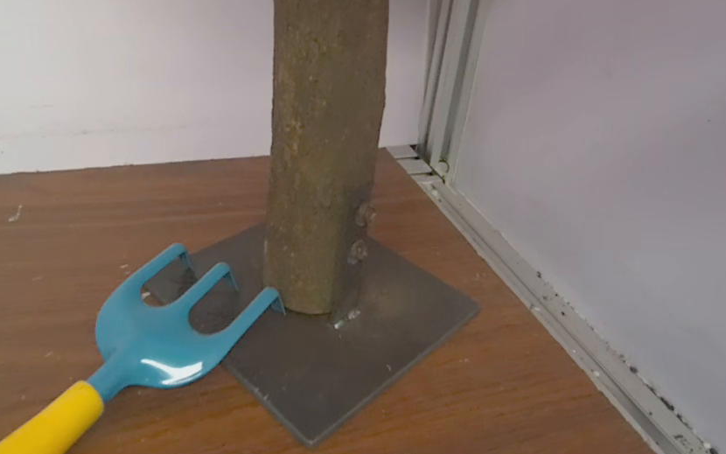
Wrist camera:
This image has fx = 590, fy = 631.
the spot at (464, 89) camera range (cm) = 49.2
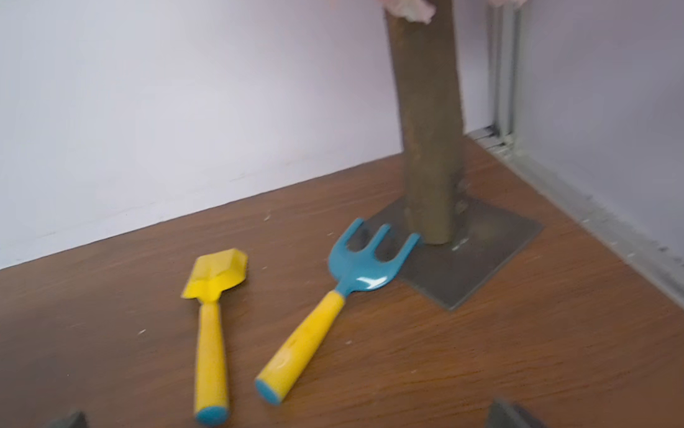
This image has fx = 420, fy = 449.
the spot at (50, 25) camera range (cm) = 42.0
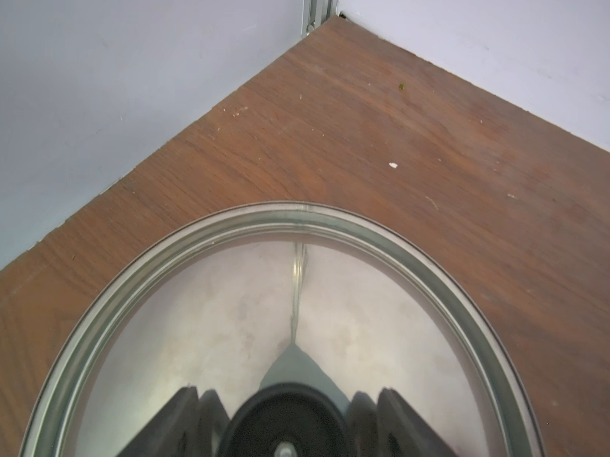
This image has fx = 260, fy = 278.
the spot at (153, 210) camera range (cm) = 20.8
